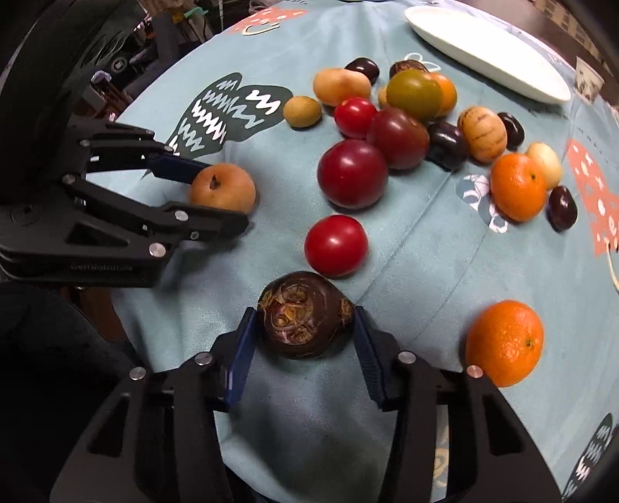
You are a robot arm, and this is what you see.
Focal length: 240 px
Determine which object is narrower in real life: the dark fruit located at <304, 311> or the tan fruit located at <301, 110>. Answer: the tan fruit
Taking the dark fruit located at <304, 311> as the reference, is the tan fruit located at <301, 110> closer or farther from the camera's point of view? Answer: farther
On the screen, to get to the tan fruit located at <301, 110>, which vertical direction does the dark fruit located at <304, 311> need to take? Answer: up
